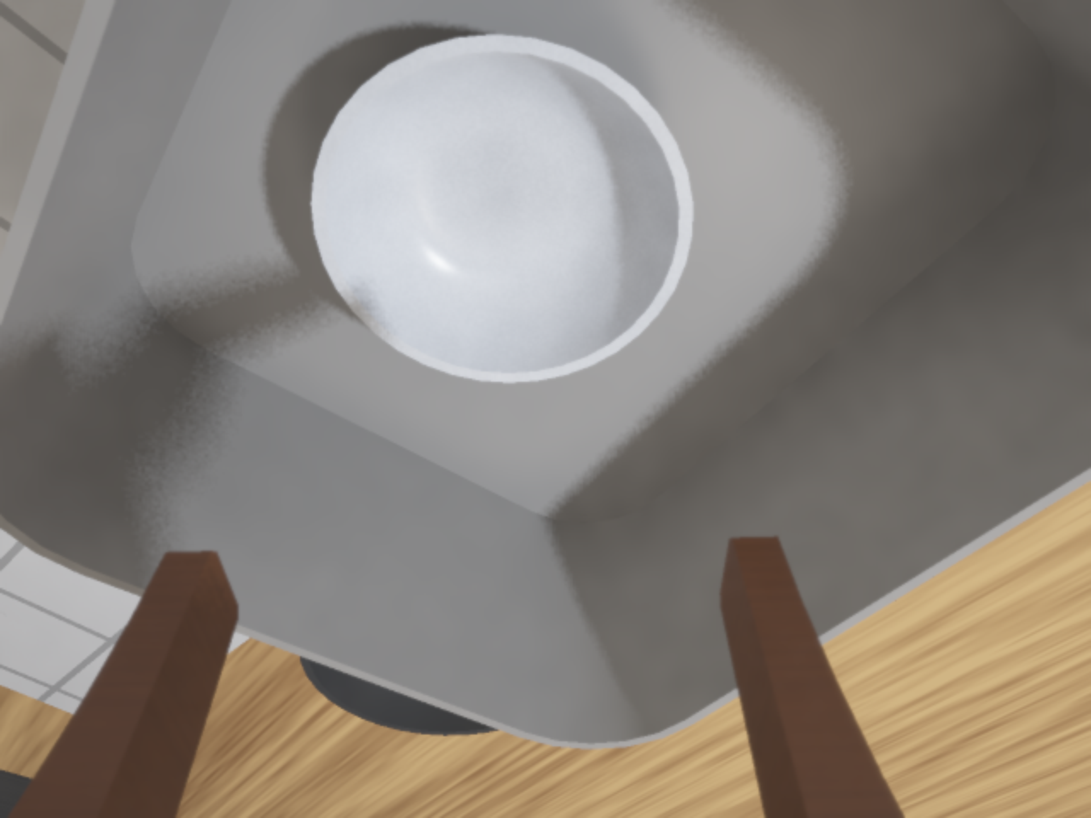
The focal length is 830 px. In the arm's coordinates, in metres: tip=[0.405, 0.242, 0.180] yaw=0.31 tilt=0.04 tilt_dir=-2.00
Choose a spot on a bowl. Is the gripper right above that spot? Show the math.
Bowl: pixel (502, 208)
Spot straight below the gripper: (512, 181)
Gap right in the picture: about -0.002 m
Gap up in the picture: about -0.007 m
Picture right, in the arm's axes = (cos(yaw), sin(yaw)) = (cos(0.31), sin(0.31)) = (0.952, 0.305)
Picture up, in the arm's axes = (-sin(yaw), cos(yaw)) = (-0.305, 0.952)
Move = gap right * picture right + gap up * picture up = -0.002 * (0.952, 0.305) + (-0.007) * (-0.305, 0.952) = (0.000, -0.007) m
Goal = tip + move = (0.405, 0.242) + (0.000, -0.007) = (0.405, 0.235) m
Length of the move = sqrt(0.000^2 + (-0.007)^2) = 0.007 m
Lined up (within 0.02 m)? 0.007 < 0.02, so yes
